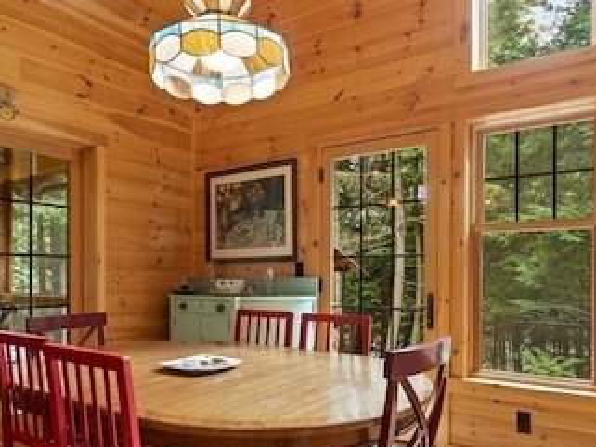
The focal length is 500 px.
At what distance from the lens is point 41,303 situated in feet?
11.8

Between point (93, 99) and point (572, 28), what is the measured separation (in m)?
3.25

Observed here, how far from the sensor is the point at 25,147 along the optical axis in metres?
3.58

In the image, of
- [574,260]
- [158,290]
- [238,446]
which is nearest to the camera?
[238,446]

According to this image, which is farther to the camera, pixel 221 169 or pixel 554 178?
pixel 221 169

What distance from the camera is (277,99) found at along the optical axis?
162 inches

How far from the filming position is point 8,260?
343 centimetres

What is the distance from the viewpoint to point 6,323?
3367mm

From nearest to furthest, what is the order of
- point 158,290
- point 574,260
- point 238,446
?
point 238,446 → point 574,260 → point 158,290

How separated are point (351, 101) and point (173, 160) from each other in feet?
5.45

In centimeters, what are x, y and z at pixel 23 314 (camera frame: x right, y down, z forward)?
(-189, 64, 348)

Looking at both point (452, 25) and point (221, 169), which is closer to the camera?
point (452, 25)

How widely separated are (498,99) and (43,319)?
2.81 meters

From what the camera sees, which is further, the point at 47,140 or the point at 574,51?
the point at 47,140

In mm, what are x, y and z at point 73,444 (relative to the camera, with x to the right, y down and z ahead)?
(-662, 657, 1446)

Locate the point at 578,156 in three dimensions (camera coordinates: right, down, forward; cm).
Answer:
(164, -38, 295)

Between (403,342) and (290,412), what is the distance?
2.20m

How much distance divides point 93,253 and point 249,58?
2315 millimetres

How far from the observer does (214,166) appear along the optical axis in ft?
14.8

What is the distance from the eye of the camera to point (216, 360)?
204 centimetres

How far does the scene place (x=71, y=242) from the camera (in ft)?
12.5

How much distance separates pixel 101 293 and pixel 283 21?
257cm

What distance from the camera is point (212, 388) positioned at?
64.6 inches
